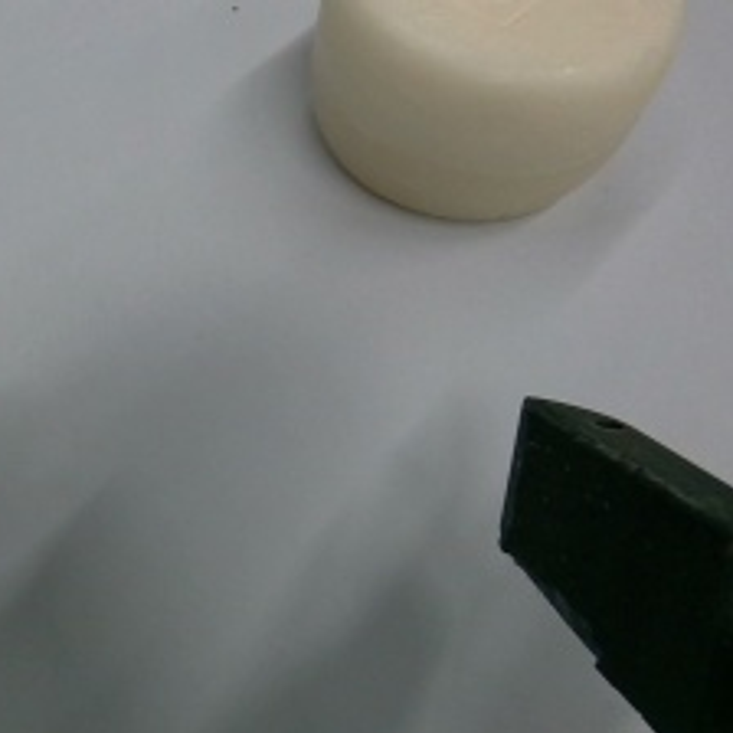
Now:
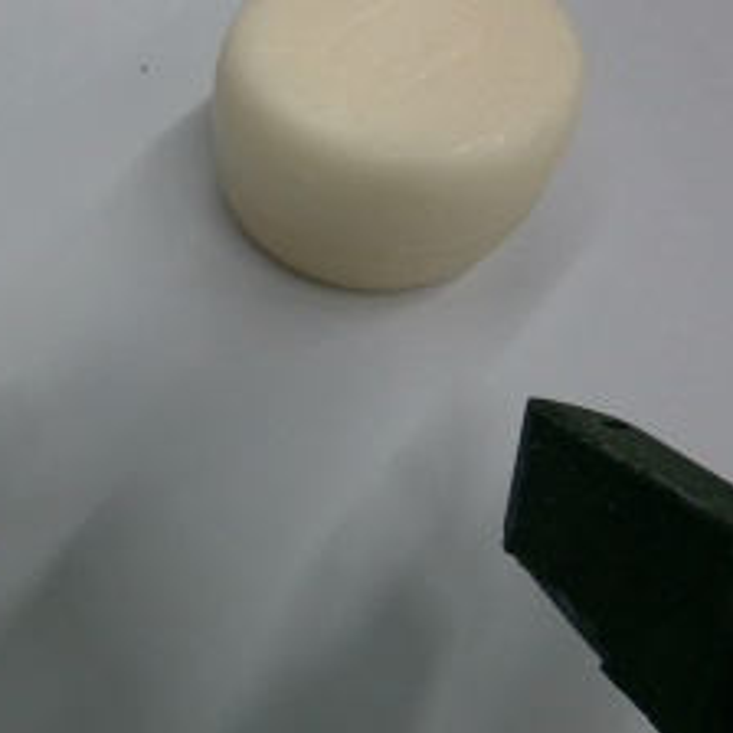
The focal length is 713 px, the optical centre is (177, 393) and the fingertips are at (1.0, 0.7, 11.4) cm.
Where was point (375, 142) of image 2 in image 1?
[486, 61]
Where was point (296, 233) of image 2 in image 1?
[393, 155]
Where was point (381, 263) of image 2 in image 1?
[474, 188]
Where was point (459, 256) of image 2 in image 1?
[550, 185]
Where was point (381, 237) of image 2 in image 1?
[479, 159]
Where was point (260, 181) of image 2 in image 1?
[364, 101]
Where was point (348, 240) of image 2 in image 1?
[446, 162]
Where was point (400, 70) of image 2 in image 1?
out of view
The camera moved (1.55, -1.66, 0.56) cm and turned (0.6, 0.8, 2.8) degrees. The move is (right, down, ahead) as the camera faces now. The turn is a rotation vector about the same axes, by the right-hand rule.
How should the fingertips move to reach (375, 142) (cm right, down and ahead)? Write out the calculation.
Same point in image 1: (486, 61)
Lens distortion: small
Corrected for the turn = (486, 61) rotated by (-0.6, -0.8, -2.8) degrees = (457, 58)
Disparity in y = 58 - 142 = -84 px
Pixels from centre = 58 - 393 = -335 px
Depth = (focal length * move down - pixels from centre * move ahead) / disparity = (713 * (-1.66) - (-335) * 0.56) / (-84) = (-1183.58 - (-187.6)) / (-84) = -995.98 / (-84) = 11.9 cm
Right of the camera = (x - centre x) * depth / focal length = (375 - 177) * 11.9 / 713 = 3.3 cm
Down from the camera = (y - centre y) * depth / focal length = (142 - 393) * 11.9 / 713 = -4.2 cm
Offset = (right, down, depth) - fingertips = (3.3, -4.2, 11.9) - (1.0, 0.7, 11.4) = (2.3, -4.9, 0.5) cm
Between the fingers? no
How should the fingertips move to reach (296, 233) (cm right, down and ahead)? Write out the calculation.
Same point in image 1: (393, 155)
Lens distortion: small
Corrected for the turn = (393, 155) rotated by (-0.6, -0.8, -2.8) degrees = (370, 154)
Disparity in y = 154 - 233 = -79 px
Pixels from centre = 154 - 393 = -239 px
Depth = (focal length * move down - pixels from centre * move ahead) / disparity = (713 * (-1.66) - (-239) * 0.56) / (-79) = (-1183.58 - (-133.84)) / (-79) = -1049.74 / (-79) = 13.3 cm
Right of the camera = (x - centre x) * depth / focal length = (296 - 177) * 13.3 / 713 = 2.2 cm
Down from the camera = (y - centre y) * depth / focal length = (233 - 393) * 13.3 / 713 = -3.0 cm
Offset = (right, down, depth) - fingertips = (2.2, -3.0, 13.3) - (1.0, 0.7, 11.4) = (1.2, -3.7, 1.9) cm
Between the fingers? no
